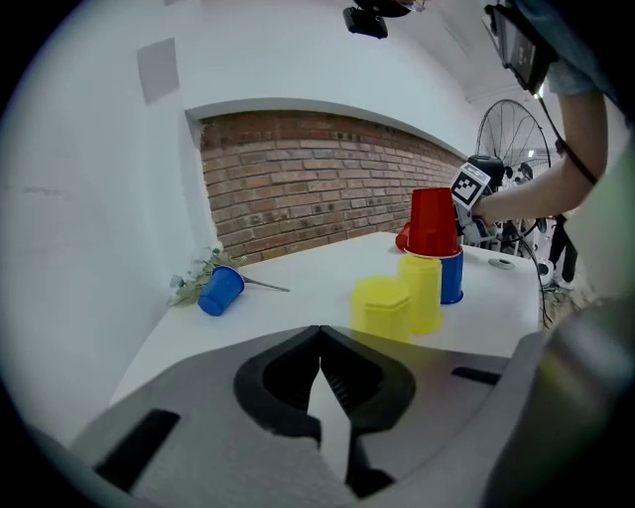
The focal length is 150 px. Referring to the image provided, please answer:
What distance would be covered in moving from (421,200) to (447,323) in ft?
0.499

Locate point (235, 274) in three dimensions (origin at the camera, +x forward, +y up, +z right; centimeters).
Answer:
(26.8, -4.3, -16.0)

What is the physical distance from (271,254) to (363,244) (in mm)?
445

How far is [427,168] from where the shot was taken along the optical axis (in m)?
1.088

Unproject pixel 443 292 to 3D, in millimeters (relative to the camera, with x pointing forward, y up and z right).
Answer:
(166, -54, 171)

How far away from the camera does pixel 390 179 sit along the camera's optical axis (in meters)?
0.931

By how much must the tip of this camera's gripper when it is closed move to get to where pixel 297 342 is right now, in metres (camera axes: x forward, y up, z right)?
(-0.029, -0.001, -0.020)

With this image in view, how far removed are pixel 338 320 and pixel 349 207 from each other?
76.2cm

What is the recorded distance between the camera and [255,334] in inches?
7.10

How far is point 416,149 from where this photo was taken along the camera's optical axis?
39.23 inches

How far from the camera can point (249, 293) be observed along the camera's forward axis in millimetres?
297

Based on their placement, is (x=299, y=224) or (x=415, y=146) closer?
(x=299, y=224)

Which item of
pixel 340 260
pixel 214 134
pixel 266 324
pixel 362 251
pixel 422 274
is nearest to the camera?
pixel 422 274

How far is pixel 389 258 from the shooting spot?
361 mm

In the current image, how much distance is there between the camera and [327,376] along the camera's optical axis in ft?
0.303

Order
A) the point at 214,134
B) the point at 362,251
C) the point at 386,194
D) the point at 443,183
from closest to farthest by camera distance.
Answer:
the point at 362,251 < the point at 214,134 < the point at 386,194 < the point at 443,183

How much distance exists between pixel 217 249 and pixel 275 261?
181 millimetres

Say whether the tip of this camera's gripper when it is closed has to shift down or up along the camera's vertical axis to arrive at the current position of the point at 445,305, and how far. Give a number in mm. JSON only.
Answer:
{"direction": "down", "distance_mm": 20}

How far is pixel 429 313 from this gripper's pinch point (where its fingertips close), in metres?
0.116

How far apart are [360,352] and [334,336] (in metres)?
0.024

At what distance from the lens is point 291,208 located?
717 millimetres

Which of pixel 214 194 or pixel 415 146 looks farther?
pixel 415 146

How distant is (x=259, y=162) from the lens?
0.614 meters

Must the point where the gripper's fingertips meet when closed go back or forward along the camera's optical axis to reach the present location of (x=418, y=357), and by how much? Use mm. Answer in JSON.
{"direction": "back", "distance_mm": 54}

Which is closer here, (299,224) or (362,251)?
(362,251)

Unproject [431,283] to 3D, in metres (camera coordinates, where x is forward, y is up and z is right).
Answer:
(0.130, -0.032, 0.116)

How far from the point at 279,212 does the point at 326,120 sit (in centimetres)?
60.7
